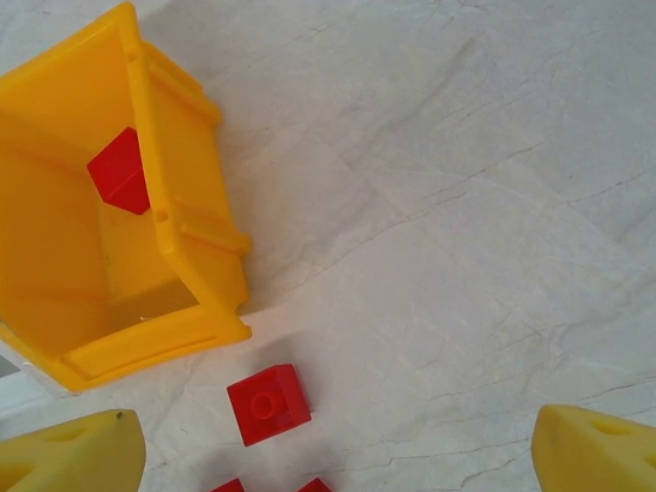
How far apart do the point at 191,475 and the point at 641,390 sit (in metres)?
0.235

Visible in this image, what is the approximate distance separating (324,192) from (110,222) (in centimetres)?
15.4

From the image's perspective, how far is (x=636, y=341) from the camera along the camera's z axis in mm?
203

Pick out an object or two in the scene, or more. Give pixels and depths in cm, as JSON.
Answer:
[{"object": "counter", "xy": [491, 205], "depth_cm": 23.6}, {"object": "red lego", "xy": [120, 173], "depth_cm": 28.4}, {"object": "orange bin", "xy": [180, 205], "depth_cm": 22.0}]

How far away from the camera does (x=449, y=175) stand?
0.247 m

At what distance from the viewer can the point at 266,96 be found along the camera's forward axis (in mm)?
298

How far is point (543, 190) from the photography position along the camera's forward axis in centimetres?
22.9

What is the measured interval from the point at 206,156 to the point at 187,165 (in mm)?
31

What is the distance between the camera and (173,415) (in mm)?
280

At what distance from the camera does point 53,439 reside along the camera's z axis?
0.076 metres

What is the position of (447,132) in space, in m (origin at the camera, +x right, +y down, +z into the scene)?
(0.064, -0.060, 0.251)

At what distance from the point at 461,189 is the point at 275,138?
117 millimetres

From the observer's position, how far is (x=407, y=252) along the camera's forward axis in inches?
9.73

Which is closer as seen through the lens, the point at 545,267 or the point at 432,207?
the point at 545,267

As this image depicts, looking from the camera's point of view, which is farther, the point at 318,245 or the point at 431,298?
the point at 318,245

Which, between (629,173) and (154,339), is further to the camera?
(154,339)

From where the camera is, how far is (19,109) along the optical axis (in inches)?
11.06

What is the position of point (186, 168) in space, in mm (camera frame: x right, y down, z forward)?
(-74, -41, 248)
